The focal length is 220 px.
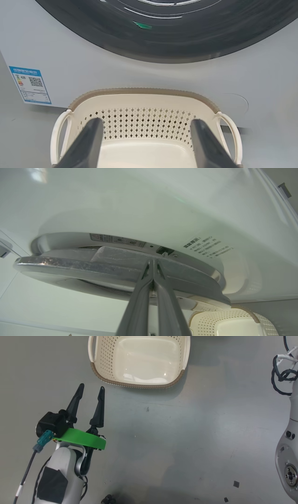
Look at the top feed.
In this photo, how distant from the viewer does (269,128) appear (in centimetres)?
58.4

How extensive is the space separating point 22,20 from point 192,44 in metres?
0.287

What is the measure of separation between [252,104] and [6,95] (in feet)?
2.000

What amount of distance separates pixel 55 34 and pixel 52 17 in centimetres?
3.1

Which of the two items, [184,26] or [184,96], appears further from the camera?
[184,96]

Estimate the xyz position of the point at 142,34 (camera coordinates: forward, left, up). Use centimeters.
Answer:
(34.6, 1.0, 7.4)

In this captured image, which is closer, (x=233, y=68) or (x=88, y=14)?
(x=88, y=14)

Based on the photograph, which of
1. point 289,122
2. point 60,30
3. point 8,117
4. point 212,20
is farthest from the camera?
point 289,122

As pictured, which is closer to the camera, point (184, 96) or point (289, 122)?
point (184, 96)

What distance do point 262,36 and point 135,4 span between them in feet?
0.642

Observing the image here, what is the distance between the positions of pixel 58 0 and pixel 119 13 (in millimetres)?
88

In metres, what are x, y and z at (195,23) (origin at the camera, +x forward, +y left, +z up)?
(0.335, -0.070, 0.089)

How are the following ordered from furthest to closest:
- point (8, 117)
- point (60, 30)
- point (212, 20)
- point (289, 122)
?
1. point (289, 122)
2. point (8, 117)
3. point (60, 30)
4. point (212, 20)

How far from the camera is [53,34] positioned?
0.393 meters

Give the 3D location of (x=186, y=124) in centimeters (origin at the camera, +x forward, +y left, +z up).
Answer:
(48.2, -8.4, -9.2)

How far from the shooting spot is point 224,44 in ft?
1.117

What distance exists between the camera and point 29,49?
41.8 cm

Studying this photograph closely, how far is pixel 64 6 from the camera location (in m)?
0.326

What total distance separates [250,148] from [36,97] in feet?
1.729

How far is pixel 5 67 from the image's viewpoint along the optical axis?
2.131ft

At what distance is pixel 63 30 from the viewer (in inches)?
15.21

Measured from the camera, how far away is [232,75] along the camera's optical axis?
1.414 feet

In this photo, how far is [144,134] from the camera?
497 mm
